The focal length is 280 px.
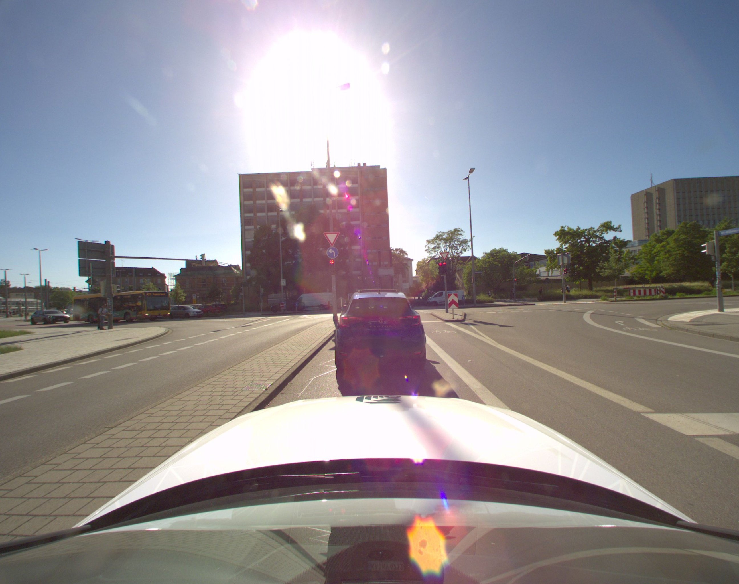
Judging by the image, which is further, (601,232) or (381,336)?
(601,232)

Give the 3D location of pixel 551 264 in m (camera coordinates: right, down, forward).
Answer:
(33.56, -4.80, 52.41)

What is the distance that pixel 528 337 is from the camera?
873 cm

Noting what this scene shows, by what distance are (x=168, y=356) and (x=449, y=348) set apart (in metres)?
7.67

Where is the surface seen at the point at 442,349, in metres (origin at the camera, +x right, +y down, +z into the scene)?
(1.77, 1.52, 7.22)

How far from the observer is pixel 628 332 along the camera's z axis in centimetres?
914

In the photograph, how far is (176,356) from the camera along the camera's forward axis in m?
7.65

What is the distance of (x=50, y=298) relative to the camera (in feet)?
178

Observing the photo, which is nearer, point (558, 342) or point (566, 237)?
point (558, 342)

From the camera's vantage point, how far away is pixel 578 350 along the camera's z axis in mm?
6783

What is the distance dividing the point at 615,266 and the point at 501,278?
1677cm

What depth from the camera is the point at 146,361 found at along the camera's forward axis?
711cm

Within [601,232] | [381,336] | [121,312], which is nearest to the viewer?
[381,336]

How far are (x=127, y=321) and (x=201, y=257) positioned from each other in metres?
10.1

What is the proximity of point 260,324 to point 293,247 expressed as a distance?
1428 inches

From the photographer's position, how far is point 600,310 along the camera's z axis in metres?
14.9

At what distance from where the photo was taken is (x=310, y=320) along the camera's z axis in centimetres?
1692

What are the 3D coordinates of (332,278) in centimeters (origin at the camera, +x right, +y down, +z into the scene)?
(-809, -218, 5309)

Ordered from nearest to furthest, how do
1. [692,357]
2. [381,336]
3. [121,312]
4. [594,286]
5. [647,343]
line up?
[381,336] → [692,357] → [647,343] → [121,312] → [594,286]

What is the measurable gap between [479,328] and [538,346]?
11.6ft

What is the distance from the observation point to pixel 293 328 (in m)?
12.6

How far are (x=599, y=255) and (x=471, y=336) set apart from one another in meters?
45.6
